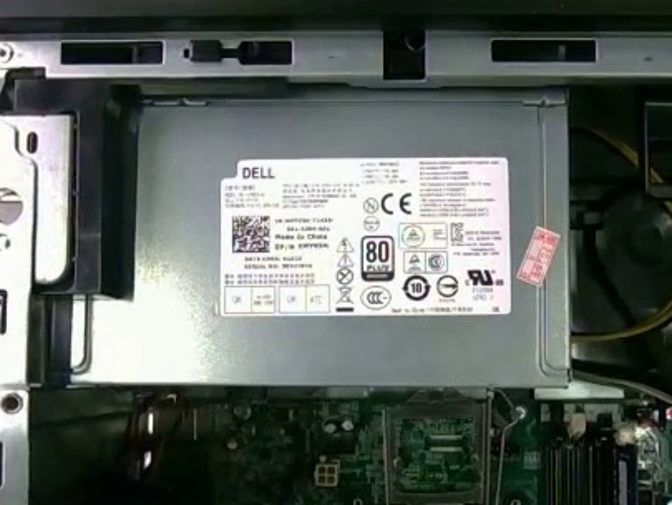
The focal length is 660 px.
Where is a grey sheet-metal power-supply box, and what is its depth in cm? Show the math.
Location: (337, 236)
Opposite edges: (136, 238), (560, 238)
Span in pixels = 560 - 136 = 424 px
Actual span ~ 11.3 cm
Depth = focal length * actual span / span in pixels = 660 * 11.3 / 424 = 17.6 cm
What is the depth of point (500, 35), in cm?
16.8
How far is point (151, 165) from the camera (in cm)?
17.7
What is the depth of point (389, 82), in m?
0.170
